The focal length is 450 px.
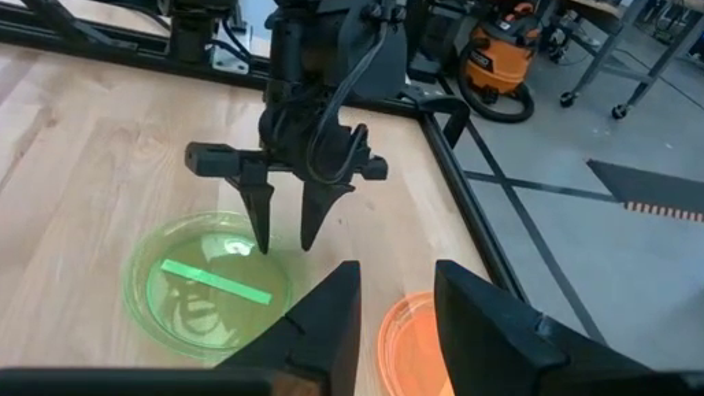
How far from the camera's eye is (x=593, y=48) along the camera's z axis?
137.18 inches

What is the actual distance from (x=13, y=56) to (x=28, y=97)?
0.093 meters

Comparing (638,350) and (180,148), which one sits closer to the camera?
(180,148)

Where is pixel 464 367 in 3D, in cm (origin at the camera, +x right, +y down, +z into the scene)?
(2.2, 3.2, 8.4)

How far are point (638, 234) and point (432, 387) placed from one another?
2.493m

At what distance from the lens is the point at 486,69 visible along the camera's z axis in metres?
2.992

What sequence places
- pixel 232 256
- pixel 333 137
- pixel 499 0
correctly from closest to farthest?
pixel 333 137 → pixel 232 256 → pixel 499 0

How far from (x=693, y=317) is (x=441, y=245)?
6.868 ft

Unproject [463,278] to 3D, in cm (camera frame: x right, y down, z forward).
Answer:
(2.3, 1.7, 9.3)

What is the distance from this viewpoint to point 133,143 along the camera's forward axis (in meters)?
0.485

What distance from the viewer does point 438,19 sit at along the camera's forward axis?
2845mm

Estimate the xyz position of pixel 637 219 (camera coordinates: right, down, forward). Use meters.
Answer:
(1.624, 0.124, 2.502)

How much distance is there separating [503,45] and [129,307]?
301.6 centimetres

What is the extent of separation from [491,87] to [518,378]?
3.252 meters

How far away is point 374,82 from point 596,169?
2.969 meters

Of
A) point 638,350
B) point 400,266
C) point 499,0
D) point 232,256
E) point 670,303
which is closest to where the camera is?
point 232,256

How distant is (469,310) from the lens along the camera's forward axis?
0.081m

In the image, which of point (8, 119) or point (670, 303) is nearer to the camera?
point (8, 119)

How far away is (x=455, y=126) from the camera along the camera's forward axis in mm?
748

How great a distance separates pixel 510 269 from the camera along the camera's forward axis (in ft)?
1.609

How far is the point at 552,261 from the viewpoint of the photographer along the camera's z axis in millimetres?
1980

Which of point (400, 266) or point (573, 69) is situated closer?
point (400, 266)

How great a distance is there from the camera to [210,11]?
1.877 ft
